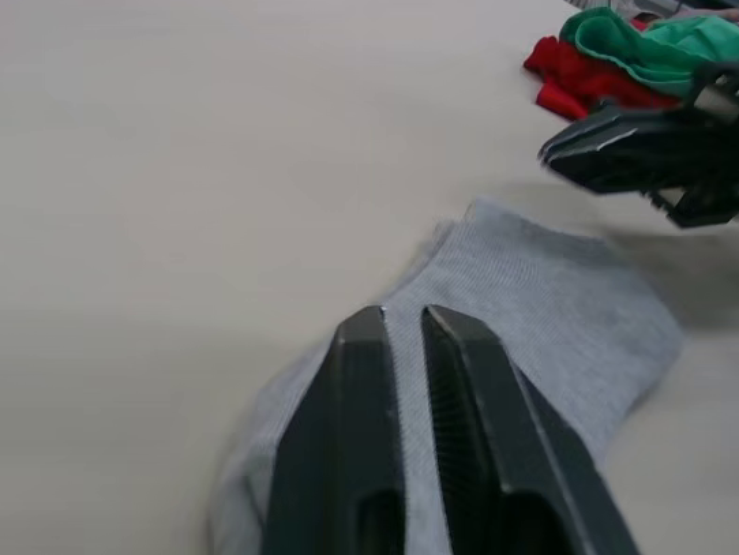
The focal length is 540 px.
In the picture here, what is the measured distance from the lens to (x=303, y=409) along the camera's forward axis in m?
0.071

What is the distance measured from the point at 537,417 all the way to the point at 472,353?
0.040ft

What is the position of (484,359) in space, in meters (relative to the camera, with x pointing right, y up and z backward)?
(0.016, -0.011, -0.075)

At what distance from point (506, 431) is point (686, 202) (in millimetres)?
204

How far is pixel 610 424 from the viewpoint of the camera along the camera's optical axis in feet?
0.556

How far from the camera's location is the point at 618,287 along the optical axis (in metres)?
0.215

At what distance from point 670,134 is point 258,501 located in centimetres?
19.8

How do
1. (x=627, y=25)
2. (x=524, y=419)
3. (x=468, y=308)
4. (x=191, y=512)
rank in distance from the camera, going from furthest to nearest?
(x=627, y=25) → (x=468, y=308) → (x=191, y=512) → (x=524, y=419)

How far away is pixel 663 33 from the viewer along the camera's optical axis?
0.407 metres

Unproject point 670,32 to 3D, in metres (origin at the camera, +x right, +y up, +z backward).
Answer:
(0.226, 0.185, -0.410)

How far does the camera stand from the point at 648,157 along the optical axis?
0.213 meters

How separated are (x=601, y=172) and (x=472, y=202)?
53mm

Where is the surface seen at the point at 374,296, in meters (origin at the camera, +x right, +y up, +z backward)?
(0.001, -0.006, -0.182)

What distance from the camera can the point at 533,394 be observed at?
0.238ft

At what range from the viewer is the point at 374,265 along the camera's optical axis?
0.634 ft

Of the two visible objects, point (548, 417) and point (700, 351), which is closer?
point (548, 417)

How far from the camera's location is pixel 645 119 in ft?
0.701

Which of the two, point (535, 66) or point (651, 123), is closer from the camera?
point (651, 123)

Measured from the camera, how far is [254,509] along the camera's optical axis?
11.4 cm

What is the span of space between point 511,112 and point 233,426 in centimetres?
28.1

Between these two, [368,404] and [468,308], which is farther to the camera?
[468,308]

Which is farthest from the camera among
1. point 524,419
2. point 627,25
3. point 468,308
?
point 627,25

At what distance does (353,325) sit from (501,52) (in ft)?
1.304
